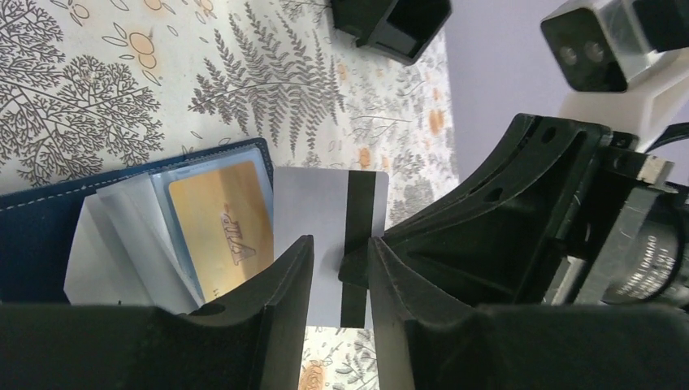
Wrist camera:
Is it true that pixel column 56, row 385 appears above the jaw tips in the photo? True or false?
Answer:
False.
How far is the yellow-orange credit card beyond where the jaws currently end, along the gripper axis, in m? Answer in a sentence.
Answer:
To be level with the yellow-orange credit card, the gripper must still advance 0.031 metres.
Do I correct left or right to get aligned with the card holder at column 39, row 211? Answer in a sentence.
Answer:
The lateral correction needed for the card holder is to the left.
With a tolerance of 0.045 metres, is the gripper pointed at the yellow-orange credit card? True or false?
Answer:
false
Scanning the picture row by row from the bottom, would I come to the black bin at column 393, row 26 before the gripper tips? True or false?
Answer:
False.
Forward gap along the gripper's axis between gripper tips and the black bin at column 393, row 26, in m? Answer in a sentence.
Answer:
Projected onto the approach axis, the distance from the fingertips to the black bin comes to 0.243 metres.
